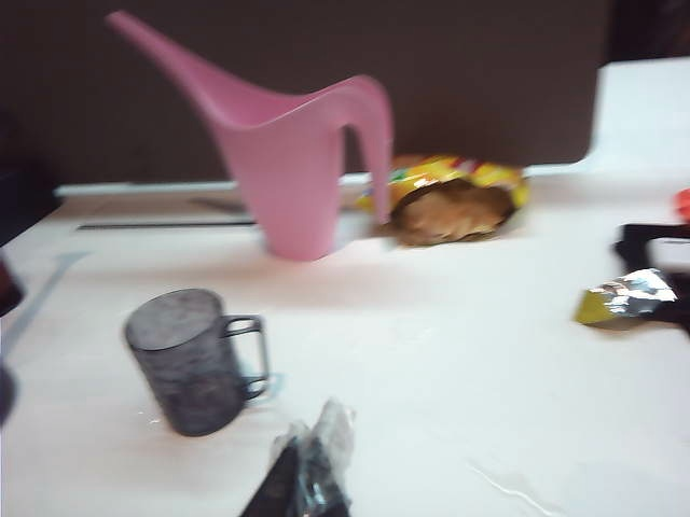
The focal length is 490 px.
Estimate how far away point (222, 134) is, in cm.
53.1
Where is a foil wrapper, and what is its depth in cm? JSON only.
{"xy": [633, 295], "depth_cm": 44.6}
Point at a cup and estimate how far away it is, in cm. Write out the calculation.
Pixel: (178, 334)
Opposite edges: (174, 292), (237, 414)
Size in the image = sqrt((237 - 174)^2 + (414 - 292)^2) = 137 px
Actual size ≈ 11.5 cm
Distance = focal length * actual size / size in the image = 490 * 11.5 / 137 = 41.1 cm
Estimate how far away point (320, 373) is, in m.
0.451
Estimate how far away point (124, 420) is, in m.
0.430
